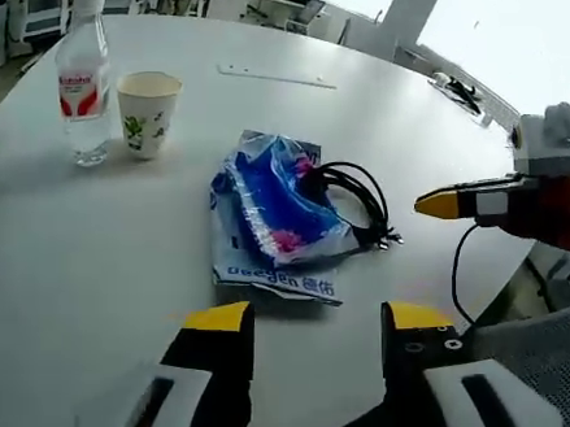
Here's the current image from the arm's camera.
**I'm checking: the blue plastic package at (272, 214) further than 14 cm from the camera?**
yes

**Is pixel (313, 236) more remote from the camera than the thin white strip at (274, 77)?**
no

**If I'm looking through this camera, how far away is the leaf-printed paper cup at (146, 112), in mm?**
228 mm

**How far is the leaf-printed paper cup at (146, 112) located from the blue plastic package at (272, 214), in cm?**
15.8 cm

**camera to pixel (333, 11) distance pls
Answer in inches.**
122.7 in

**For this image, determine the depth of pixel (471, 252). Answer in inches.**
13.0 in

